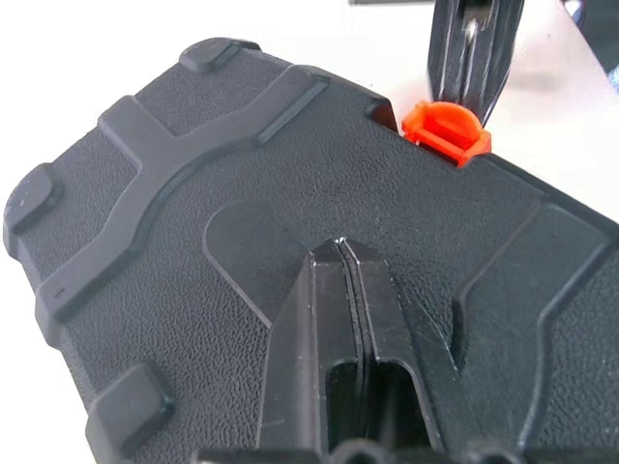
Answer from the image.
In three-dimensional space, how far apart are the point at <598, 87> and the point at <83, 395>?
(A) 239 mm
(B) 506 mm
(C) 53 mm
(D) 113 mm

A

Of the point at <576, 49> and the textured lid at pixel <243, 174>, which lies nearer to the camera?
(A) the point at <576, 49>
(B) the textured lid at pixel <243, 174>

B

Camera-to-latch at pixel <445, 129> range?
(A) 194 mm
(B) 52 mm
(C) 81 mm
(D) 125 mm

D

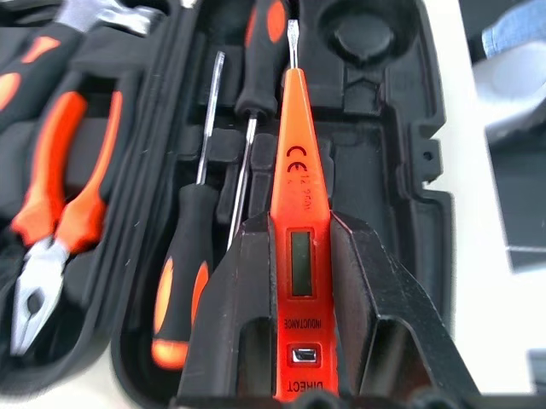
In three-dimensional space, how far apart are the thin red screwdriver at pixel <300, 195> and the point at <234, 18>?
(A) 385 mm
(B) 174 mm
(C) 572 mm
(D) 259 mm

B

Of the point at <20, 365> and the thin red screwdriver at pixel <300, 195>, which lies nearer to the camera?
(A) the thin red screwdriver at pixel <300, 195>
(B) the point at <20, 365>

A

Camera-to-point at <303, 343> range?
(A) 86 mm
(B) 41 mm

A

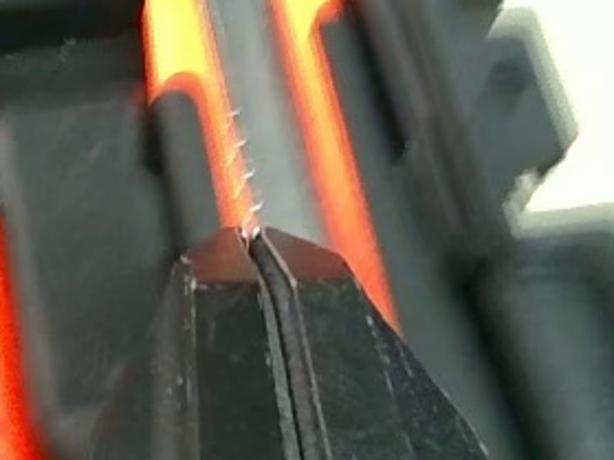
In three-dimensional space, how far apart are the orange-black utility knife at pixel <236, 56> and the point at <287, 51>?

7 mm

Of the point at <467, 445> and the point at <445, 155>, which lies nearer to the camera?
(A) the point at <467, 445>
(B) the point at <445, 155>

A

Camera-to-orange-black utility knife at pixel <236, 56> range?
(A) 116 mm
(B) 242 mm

A

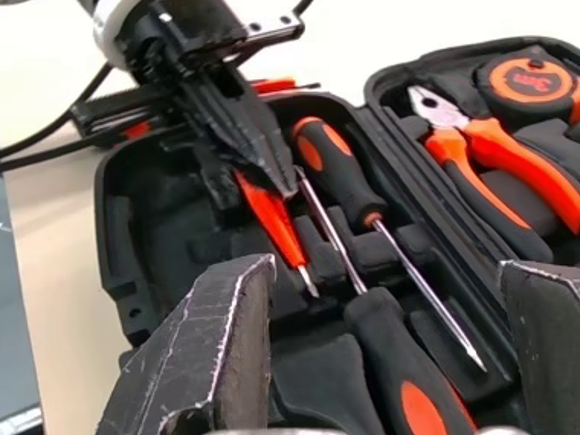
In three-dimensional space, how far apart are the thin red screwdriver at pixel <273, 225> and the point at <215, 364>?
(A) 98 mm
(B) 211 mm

B

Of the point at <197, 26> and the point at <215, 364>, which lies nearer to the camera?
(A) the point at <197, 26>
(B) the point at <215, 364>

B

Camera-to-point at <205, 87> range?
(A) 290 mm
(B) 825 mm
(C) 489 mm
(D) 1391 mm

A

